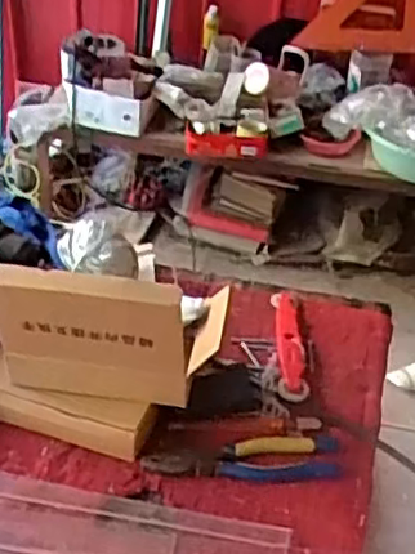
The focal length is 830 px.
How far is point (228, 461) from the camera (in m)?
0.835
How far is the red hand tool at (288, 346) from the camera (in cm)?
97.2
